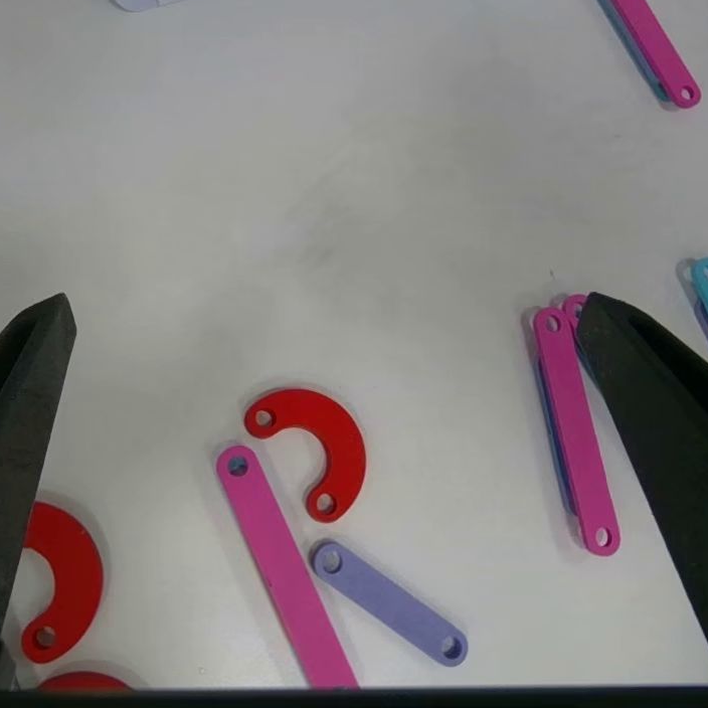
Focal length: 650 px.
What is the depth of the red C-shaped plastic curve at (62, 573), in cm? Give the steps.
Real size ≈ 6.0 cm
Edges: (60, 655), (65, 512)
Apparent size = sqrt((65 - 60)^2 + (655 - 512)^2) = 143 px
Depth = focal length * real size / apparent size = 650 * 6.0 / 143 = 27.3 cm
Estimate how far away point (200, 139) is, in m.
0.347
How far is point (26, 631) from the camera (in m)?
0.275
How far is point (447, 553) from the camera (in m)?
0.322
